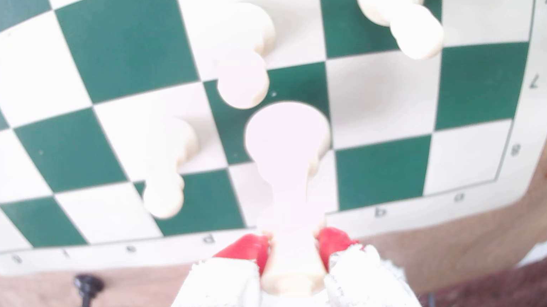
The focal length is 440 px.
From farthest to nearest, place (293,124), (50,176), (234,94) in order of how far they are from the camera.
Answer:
(50,176) > (293,124) > (234,94)

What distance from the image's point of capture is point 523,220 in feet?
0.66

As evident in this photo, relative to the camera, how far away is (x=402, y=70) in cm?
12.7

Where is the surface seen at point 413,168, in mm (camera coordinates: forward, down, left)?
(159, 6, -53)

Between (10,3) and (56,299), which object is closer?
(10,3)

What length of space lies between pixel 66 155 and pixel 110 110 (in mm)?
29

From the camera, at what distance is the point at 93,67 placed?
116 millimetres

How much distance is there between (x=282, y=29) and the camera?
0.377ft

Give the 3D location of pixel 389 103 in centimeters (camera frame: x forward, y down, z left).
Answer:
(13.6, -1.6, -3.7)

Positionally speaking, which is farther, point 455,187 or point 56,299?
point 56,299

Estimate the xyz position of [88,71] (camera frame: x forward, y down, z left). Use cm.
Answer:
(11.7, -2.4, 5.5)

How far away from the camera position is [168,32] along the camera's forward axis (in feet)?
0.37

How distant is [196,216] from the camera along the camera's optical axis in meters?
0.17

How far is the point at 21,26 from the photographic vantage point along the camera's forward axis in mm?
102

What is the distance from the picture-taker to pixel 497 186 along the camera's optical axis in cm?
17.3

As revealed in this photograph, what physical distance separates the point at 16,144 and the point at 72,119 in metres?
0.03

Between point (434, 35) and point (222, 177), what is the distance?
92mm

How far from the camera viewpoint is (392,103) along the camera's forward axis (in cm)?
13.6

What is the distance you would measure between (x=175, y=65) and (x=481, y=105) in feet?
0.34

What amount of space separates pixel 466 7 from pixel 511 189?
10.4 centimetres

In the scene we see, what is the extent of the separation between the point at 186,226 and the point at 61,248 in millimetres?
67

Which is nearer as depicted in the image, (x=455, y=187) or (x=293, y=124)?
(x=293, y=124)

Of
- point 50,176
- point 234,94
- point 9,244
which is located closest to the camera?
point 234,94
